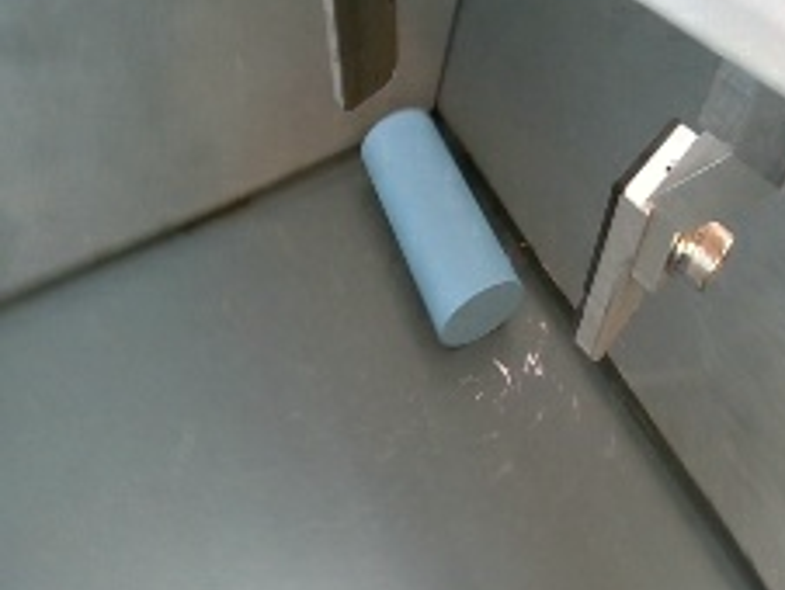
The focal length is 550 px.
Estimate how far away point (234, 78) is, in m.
0.280
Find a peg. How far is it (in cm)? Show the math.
Position in the image: (439, 223)
Edges: (396, 243), (476, 209)
Size in pixels = sqrt((476 - 396)^2 + (243 - 209)^2) = 87 px
Real size ≈ 4.1 cm
Depth = focal length * real size / size in pixels = 550 * 4.1 / 87 = 25.9 cm
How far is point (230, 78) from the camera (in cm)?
27.9
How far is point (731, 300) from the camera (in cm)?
22.1
